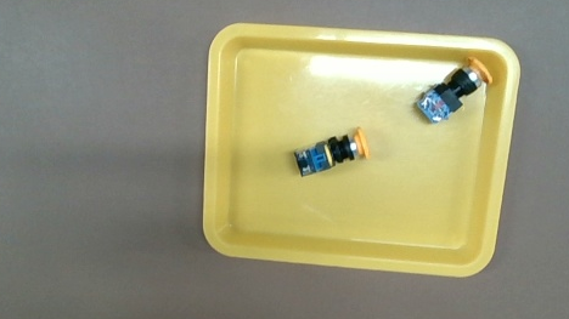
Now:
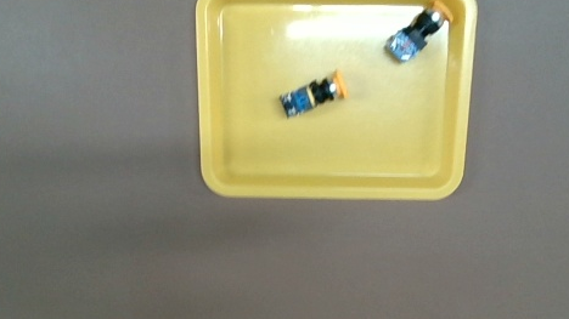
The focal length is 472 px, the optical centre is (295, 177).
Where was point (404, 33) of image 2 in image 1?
[436, 92]
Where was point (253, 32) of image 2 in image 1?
[270, 79]
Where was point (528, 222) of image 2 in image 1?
[564, 308]
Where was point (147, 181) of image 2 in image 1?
[144, 231]
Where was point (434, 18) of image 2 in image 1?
[471, 78]
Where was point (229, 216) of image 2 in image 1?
[230, 276]
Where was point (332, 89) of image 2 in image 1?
[353, 147]
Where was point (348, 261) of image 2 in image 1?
out of view
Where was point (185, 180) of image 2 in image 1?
[185, 233]
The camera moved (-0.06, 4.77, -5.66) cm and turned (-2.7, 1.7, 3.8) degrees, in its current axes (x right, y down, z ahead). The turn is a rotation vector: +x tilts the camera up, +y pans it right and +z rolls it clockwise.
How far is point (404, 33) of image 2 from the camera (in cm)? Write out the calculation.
Same point in image 1: (436, 92)
Lens distortion: small
With the camera's turn undone = (436, 92) rotated by (2.7, -1.7, -3.8) degrees = (416, 61)
Disparity in y = 61 - 33 = 28 px
Pixels from centre = 61 - 177 = -116 px
Depth = (focal length * move down - pixels from centre * move ahead) / disparity = (472 * 4.77 - (-116) * (-5.66)) / 28 = (2251.44 - 656.56) / 28 = 1594.88 / 28 = 57.0 cm
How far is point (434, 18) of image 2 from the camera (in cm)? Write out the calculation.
Same point in image 1: (471, 78)
Lens distortion: small
With the camera's turn undone = (471, 78) rotated by (2.7, -1.7, -3.8) degrees = (450, 45)
Disparity in y = 45 - 18 = 27 px
Pixels from centre = 45 - 177 = -132 px
Depth = (focal length * move down - pixels from centre * move ahead) / disparity = (472 * 4.77 - (-132) * (-5.66)) / 27 = (2251.44 - 747.12) / 27 = 1504.32 / 27 = 55.7 cm
